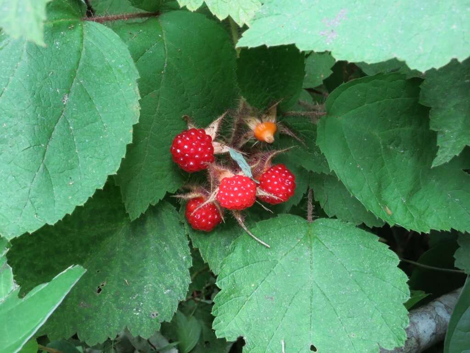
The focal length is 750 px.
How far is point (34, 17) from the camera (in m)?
0.175
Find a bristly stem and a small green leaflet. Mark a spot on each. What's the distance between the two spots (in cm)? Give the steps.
Bristly stem: pixel (121, 17), depth ~ 24.0 cm
Small green leaflet: pixel (173, 97), depth ~ 23.4 cm
Difference across the image ~ 3.1 cm
Depth difference = 24.0 - 23.4 = 0.6 cm
Total distance = sqrt(difference across the image**2 + depth difference**2) = sqrt(3.1**2 + 0.6**2) = 3.2 cm
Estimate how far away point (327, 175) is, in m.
0.253
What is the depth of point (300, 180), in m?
0.254
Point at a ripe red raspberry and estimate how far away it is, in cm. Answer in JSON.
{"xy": [193, 150], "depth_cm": 22.5}
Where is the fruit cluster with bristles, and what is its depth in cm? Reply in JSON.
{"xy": [229, 172], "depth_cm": 23.1}
